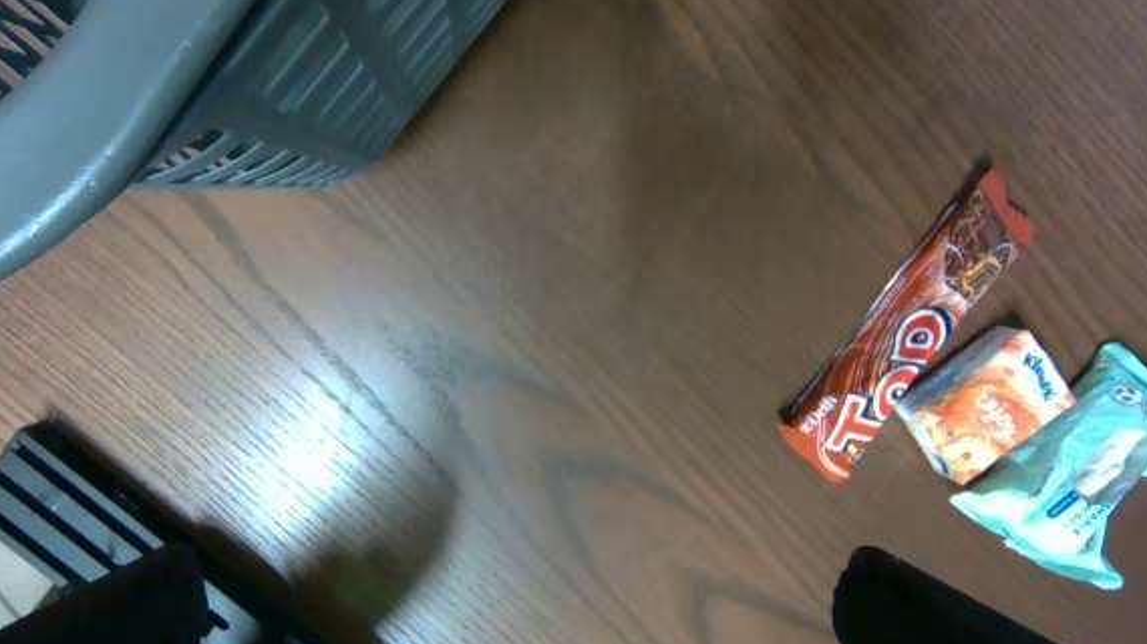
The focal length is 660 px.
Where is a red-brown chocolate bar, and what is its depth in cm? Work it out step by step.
Location: (976, 238)
Endpoints: (807, 457), (1008, 200)
Size in pixels = sqrt((1008 - 807)^2 + (457 - 200)^2) = 326 px
True size: about 17.1 cm
Depth = focal length * true size / size in pixels = 660 * 17.1 / 326 = 34.6 cm
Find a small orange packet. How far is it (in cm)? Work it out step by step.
Location: (976, 409)
Endpoints: (924, 448), (1047, 356)
Size in pixels = sqrt((1047 - 924)^2 + (448 - 356)^2) = 154 px
True size: about 7.6 cm
Depth = focal length * true size / size in pixels = 660 * 7.6 / 154 = 32.6 cm
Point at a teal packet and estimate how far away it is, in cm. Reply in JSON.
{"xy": [1043, 500], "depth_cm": 33.6}
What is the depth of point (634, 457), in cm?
37.2
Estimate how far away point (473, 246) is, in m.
0.36
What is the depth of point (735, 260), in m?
0.36
